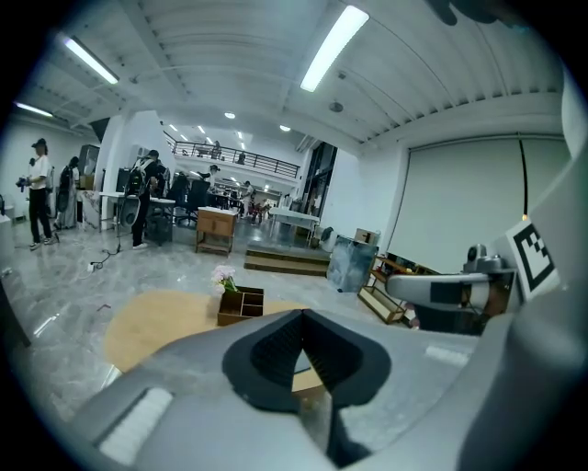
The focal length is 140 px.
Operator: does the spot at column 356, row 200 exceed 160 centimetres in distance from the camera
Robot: Yes
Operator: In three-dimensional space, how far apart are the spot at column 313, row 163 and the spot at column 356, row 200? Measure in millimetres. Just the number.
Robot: 2812
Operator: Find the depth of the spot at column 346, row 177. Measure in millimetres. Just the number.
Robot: 2840
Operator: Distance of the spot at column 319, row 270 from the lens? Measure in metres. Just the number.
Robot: 2.326
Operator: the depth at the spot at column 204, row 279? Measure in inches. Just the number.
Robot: 55.3
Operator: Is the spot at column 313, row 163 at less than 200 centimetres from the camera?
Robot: No
